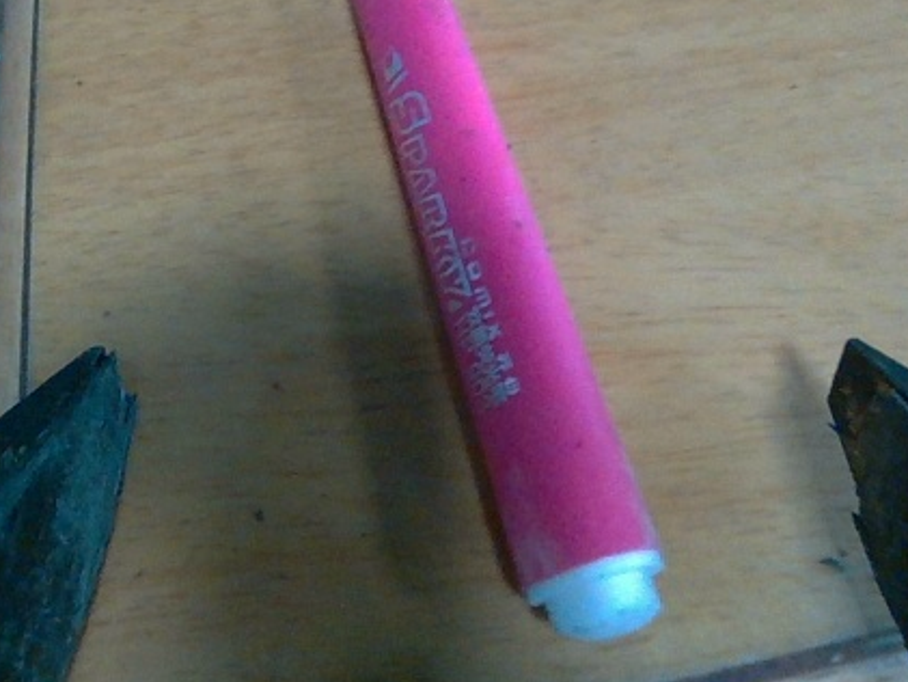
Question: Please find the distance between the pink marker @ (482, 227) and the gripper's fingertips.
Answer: about 19 mm

